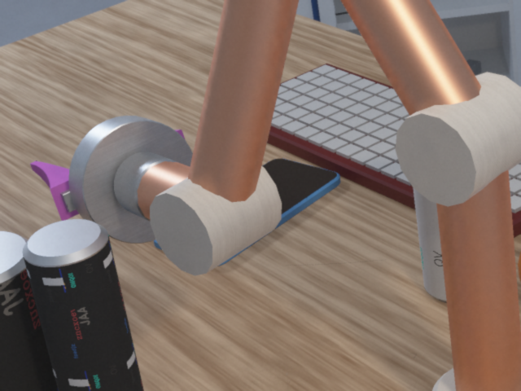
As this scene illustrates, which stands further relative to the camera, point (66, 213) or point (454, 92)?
point (66, 213)

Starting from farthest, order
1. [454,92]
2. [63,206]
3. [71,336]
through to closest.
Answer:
1. [63,206]
2. [71,336]
3. [454,92]

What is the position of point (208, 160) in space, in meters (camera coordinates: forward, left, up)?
(0.796, 0.029, 0.020)

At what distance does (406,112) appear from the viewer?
1219 millimetres

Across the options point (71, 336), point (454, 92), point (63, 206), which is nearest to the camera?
point (454, 92)

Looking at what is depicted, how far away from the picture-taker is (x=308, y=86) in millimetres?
1301

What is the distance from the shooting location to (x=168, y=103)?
1360 mm

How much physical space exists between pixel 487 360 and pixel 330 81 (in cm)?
55.3

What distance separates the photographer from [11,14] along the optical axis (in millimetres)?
3715

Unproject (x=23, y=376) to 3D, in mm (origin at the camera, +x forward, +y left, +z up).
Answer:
(908, 153, -117)

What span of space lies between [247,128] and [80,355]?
0.19 m

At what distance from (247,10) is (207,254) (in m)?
0.14

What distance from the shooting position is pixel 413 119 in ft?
2.40

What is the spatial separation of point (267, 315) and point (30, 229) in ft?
0.87

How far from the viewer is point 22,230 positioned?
3.836 ft

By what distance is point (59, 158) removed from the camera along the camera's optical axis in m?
1.28

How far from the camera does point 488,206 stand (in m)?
0.75

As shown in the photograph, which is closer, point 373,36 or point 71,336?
point 373,36

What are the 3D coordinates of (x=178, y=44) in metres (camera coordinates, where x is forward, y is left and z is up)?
(1.495, 0.087, 0.160)

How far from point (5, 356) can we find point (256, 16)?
0.29 metres

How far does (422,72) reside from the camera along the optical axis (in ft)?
2.40

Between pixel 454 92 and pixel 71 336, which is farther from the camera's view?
pixel 71 336

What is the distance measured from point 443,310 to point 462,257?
210 millimetres
